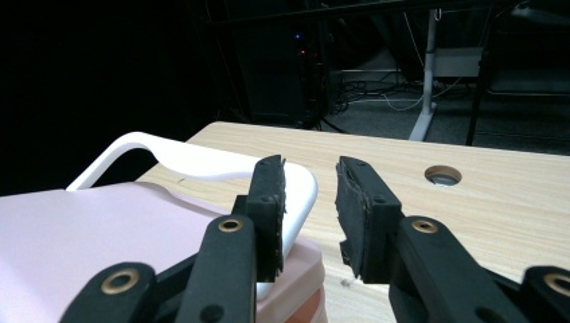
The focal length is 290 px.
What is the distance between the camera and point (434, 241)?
6.3 cm

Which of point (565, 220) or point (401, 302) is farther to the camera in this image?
point (565, 220)

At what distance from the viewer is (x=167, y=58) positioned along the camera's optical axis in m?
1.071

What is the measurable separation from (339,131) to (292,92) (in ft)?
1.198

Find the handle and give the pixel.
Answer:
[202, 162]

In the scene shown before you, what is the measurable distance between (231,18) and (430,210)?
1.281 metres

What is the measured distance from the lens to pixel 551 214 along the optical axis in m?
0.341

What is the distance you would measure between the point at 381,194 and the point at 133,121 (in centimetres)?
107.2

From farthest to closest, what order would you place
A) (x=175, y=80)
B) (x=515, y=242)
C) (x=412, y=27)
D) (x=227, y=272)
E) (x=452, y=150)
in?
(x=412, y=27), (x=175, y=80), (x=452, y=150), (x=515, y=242), (x=227, y=272)

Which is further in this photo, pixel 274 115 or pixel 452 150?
pixel 274 115

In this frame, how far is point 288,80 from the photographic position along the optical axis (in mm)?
1589

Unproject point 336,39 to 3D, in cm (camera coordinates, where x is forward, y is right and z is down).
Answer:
(206.1, 36.9, -85.8)

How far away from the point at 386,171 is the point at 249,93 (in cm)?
136.1

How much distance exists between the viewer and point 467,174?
42.1 cm

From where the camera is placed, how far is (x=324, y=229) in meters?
0.395

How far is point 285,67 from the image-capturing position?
1.551 meters

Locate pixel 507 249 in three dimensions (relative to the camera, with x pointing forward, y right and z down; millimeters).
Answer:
(319, 245, 97)

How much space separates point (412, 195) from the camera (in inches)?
16.12
